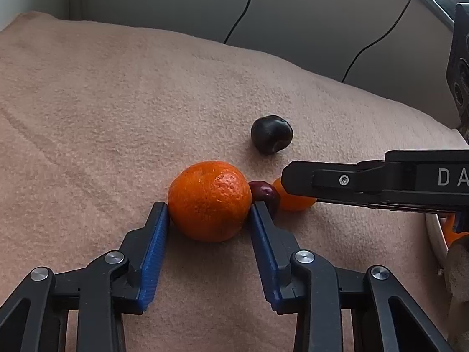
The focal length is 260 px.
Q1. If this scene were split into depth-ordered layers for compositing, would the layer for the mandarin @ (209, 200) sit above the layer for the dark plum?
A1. yes

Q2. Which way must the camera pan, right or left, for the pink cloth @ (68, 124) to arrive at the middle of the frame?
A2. left

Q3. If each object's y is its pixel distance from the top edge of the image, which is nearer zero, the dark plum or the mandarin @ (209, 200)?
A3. the dark plum

